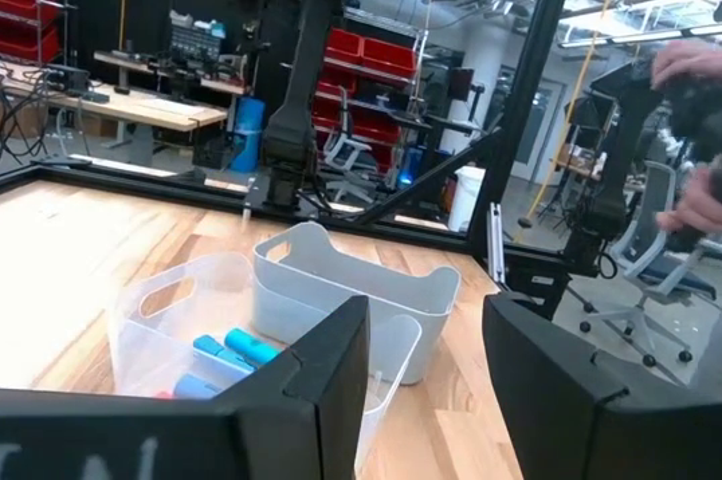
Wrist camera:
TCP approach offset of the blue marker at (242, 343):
19.0 centimetres.
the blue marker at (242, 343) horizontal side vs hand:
Left.
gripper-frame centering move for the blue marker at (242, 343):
Left 12.4 centimetres and down 13.1 centimetres.
